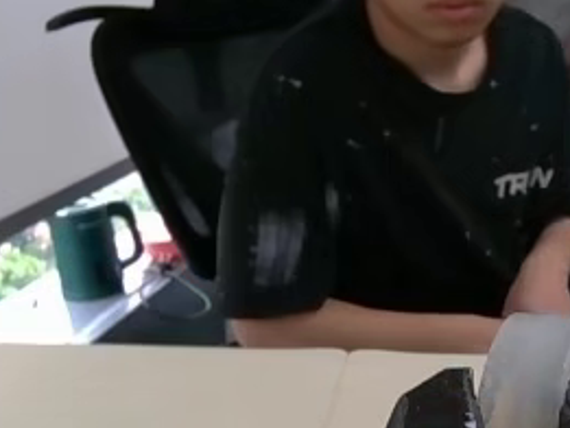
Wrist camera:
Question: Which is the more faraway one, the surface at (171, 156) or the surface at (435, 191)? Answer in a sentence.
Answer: Between the surface at (171, 156) and the surface at (435, 191), the one lying at greater depth is the surface at (171, 156).

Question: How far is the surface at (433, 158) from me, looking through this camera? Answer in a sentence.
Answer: The z-distance from the camera to the surface at (433, 158) is 89.5 cm.

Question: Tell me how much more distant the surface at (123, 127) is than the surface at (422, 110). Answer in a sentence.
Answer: Measured from the camera, the surface at (123, 127) sits behind the surface at (422, 110) by 17.4 cm.

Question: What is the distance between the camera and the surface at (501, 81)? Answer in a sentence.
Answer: The surface at (501, 81) has a depth from the camera of 91.4 cm.

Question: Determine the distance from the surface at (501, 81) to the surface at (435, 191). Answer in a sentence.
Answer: Measured in 3D, the distance from the surface at (501, 81) to the surface at (435, 191) is 13.7 cm.

